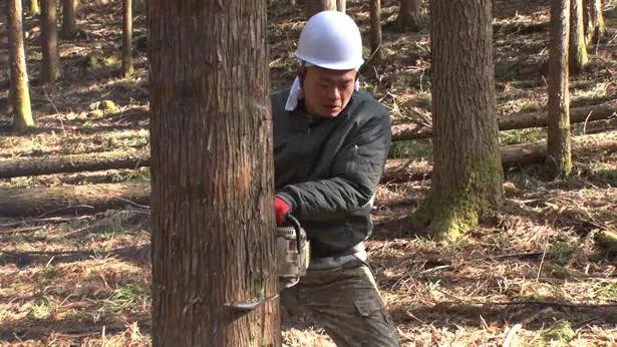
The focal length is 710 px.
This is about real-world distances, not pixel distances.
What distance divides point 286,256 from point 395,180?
5.87 metres

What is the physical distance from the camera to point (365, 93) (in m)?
2.96

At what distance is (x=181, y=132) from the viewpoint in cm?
213

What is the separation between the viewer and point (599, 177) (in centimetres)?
755

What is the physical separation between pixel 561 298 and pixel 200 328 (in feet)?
11.6

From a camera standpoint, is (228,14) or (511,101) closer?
(228,14)

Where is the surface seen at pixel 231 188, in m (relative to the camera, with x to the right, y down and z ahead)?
(-0.24, 0.04, 2.16)

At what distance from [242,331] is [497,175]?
4.60 m

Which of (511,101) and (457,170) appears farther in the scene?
(511,101)

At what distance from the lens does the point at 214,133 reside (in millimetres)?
2129

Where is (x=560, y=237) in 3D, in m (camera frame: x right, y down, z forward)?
(2.16, 0.55, 6.09)

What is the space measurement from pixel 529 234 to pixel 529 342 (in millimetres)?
1955

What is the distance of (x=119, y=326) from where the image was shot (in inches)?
195

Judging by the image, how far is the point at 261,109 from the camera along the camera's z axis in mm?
2215

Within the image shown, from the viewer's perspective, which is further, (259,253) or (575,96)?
(575,96)

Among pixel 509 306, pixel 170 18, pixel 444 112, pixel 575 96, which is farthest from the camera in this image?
pixel 575 96

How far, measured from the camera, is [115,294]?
555 centimetres

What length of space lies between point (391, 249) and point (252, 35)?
442 centimetres

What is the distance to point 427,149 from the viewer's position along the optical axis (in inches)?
352

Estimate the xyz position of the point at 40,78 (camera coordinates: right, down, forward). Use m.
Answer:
(-7.23, -2.56, 19.14)

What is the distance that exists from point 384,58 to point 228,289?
43.9ft

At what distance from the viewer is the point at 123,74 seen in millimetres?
18656

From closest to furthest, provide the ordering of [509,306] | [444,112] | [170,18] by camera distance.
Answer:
[170,18] → [509,306] → [444,112]
